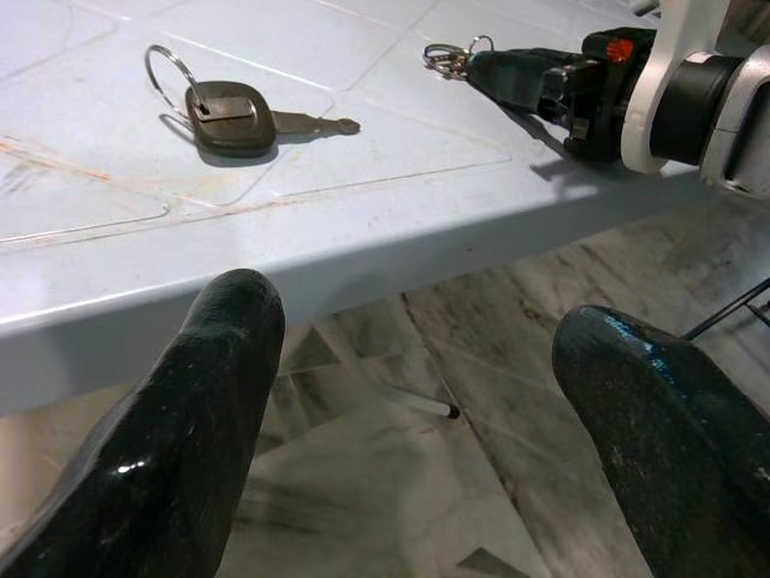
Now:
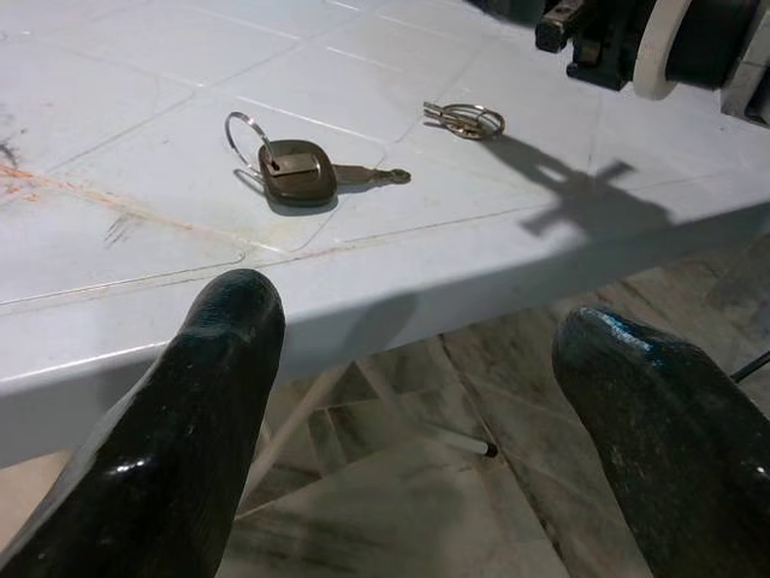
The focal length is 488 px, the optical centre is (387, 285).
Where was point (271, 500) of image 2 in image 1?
hidden
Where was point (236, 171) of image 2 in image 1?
[162, 116]
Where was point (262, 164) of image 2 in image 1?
[190, 107]
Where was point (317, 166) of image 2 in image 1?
[252, 112]
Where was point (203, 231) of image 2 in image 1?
[121, 182]
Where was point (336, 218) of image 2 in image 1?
[275, 170]
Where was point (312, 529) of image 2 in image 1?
[276, 493]
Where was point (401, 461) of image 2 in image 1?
[364, 425]
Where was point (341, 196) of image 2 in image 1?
[281, 147]
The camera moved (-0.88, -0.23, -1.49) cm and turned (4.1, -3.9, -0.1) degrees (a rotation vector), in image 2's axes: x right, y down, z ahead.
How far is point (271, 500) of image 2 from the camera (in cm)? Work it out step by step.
In image 1: hidden, so can't triangulate
Depth by eye ≈ 82.6 cm
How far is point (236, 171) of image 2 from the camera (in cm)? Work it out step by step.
In image 1: (162, 116)
Lens distortion: small
Corrected for the turn = (162, 116) rotated by (-4.1, 3.9, 0.1) degrees = (206, 158)
Parallax in x = 206 − 236 = -30 px
Pixels from centre = 206 − 387 = -181 px
Depth = (focal length × move right − pixels from centre × move ahead) / parallax = (488 × (-0.88) − (-181) × (-1.49)) / (-30) = (-429.44 − 269.69) / (-30) = -699.13 / (-30) = 23.3 cm
